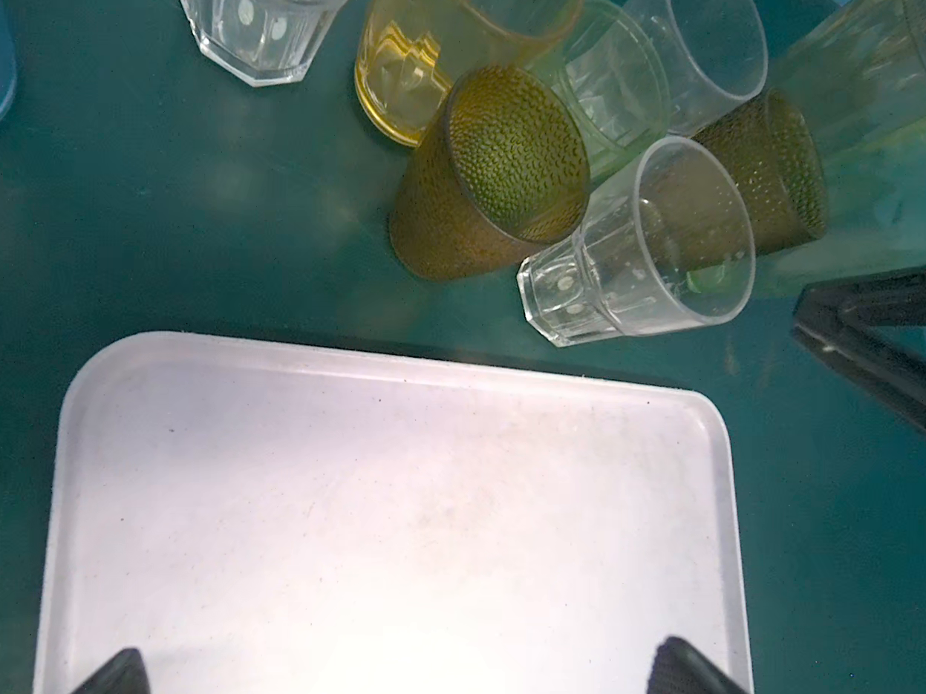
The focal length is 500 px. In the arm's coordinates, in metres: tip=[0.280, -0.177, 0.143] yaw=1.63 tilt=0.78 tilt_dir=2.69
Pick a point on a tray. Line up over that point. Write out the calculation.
Tray: at (389, 506)
Spot straight below the gripper: (258, 566)
Offset right in the picture ≈ 0.058 m
Offset up in the picture ≈ 0.021 m
Picture right, in the arm's axes = (cos(yaw), sin(yaw)) = (cos(1.63), sin(1.63)) = (-0.059, 0.998)
Picture up, in the arm's axes = (-sin(yaw), cos(yaw)) = (-0.998, -0.059)
Move = offset right × picture right + offset up × picture up = 0.058 × (-0.059, 0.998) + 0.021 × (-0.998, -0.059) = (-0.024, 0.057) m
Target = tip + move = (0.280, -0.177) + (-0.024, 0.057) = (0.256, -0.120) m
Length of the move = √((-0.024)² + 0.057²) = 0.062 m
Lined up before the move (within 0.02 m)? 0.062 ≥ 0.02, so no
